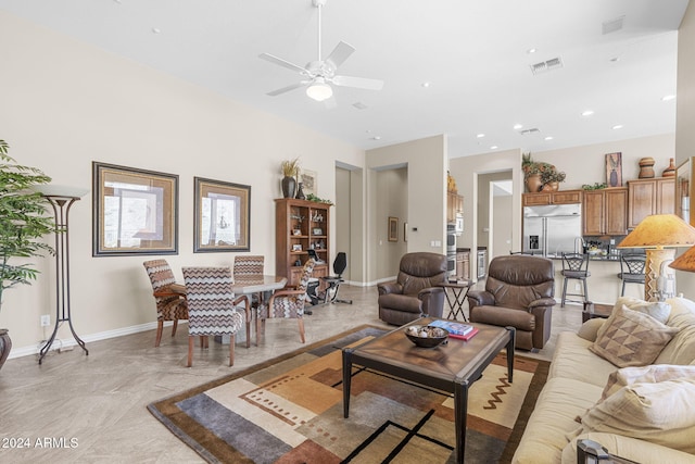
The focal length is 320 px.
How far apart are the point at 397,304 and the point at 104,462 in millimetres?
3331

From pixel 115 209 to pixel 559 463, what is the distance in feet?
15.9

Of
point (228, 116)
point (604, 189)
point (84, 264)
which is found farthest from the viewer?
point (604, 189)

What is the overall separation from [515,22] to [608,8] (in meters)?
0.83

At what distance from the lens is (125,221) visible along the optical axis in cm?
416

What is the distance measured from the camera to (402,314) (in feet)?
14.5

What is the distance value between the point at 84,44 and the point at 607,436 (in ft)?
18.6

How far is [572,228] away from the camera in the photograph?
699cm

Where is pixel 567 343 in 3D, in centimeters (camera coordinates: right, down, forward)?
(182, 93, 266)

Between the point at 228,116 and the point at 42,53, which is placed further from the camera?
the point at 228,116

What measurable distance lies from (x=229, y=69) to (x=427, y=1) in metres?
2.67

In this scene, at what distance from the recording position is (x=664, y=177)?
632 cm

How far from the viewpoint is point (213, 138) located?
507 centimetres

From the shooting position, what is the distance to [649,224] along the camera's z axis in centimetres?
247

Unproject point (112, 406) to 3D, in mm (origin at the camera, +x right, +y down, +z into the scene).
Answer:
(-1808, 1345, 2467)

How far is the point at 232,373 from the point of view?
9.96 feet

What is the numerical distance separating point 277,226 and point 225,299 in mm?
2967

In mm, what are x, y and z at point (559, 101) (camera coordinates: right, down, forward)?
(3400, -2087, 5137)

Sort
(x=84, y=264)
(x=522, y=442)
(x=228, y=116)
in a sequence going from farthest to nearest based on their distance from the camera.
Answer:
(x=228, y=116) > (x=84, y=264) > (x=522, y=442)

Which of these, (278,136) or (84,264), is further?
(278,136)

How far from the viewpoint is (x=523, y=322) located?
3.55 meters

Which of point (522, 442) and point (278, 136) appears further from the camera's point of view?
point (278, 136)

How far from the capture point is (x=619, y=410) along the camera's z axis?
1.14 metres
